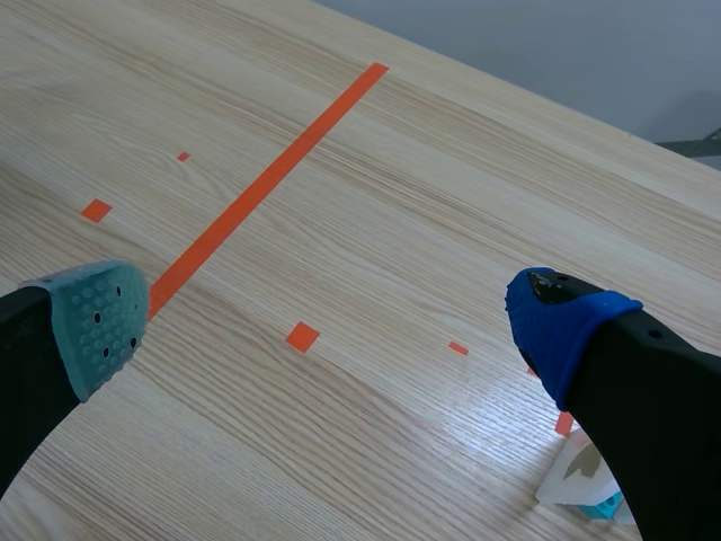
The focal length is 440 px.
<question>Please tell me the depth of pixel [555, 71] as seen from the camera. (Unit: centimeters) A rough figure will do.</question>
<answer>115 cm.</answer>
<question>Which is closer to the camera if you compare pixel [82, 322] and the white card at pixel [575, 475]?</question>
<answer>Pixel [82, 322].</answer>
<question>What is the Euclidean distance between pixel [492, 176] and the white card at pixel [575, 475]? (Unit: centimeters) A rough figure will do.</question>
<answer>28 cm.</answer>
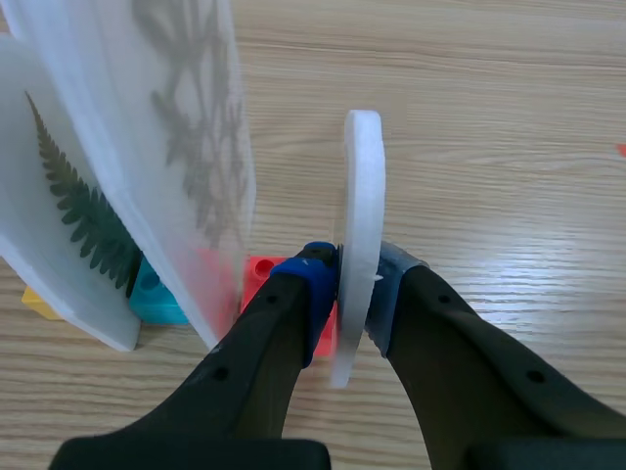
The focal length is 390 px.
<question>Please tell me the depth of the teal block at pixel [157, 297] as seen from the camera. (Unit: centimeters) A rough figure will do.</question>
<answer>14 cm.</answer>
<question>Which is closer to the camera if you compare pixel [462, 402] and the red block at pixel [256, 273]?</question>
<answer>Pixel [462, 402].</answer>
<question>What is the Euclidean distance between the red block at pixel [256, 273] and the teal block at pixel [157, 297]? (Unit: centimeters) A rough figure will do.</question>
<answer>4 cm.</answer>
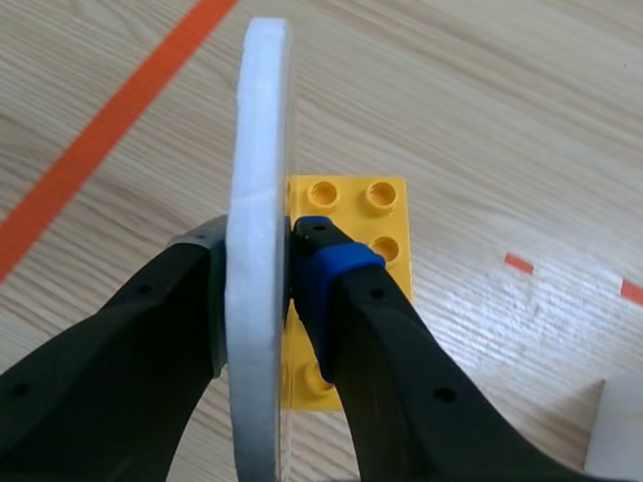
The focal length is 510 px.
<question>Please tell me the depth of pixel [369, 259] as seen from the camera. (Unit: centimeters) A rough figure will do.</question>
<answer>10 cm.</answer>
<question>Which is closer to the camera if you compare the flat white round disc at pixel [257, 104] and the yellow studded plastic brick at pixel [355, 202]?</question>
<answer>The flat white round disc.</answer>
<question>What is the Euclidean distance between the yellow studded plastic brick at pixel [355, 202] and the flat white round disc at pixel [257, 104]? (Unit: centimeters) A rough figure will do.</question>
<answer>9 cm.</answer>
